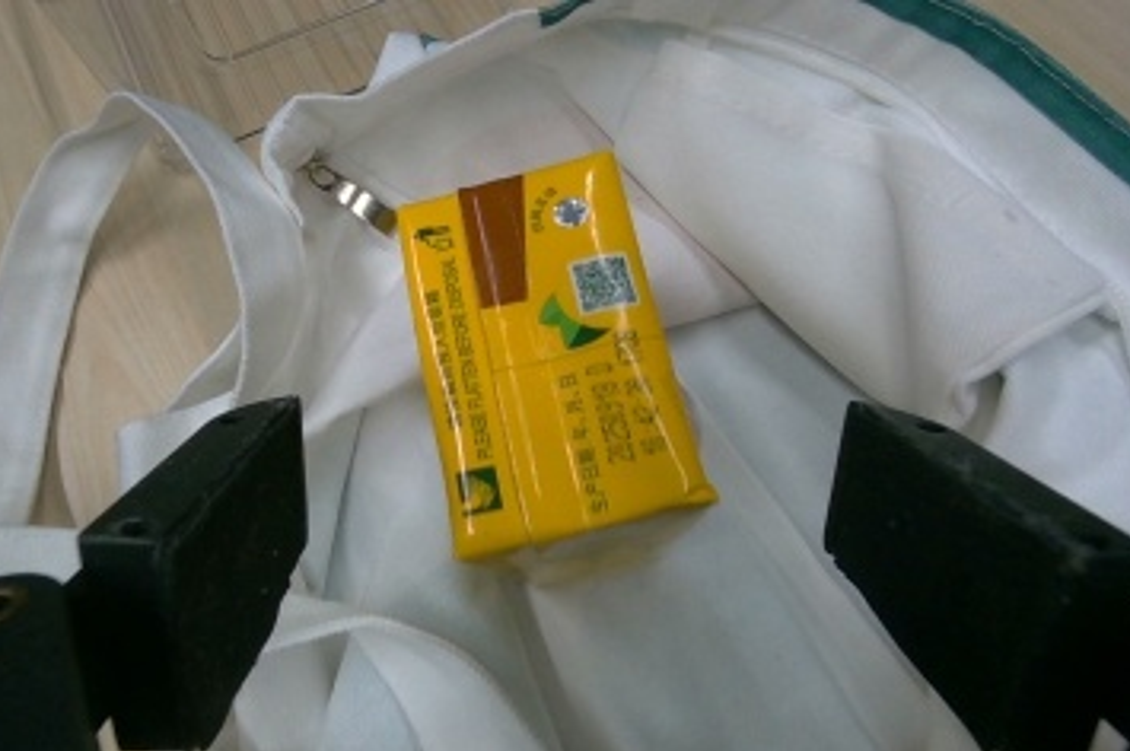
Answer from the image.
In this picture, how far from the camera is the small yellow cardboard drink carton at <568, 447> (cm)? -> 11 cm
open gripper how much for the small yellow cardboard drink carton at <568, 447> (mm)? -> 39 mm
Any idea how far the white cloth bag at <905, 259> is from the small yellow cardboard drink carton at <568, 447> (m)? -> 0.13 m
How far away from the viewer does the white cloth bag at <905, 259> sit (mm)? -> 184 mm
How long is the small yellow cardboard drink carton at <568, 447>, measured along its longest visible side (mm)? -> 62 mm
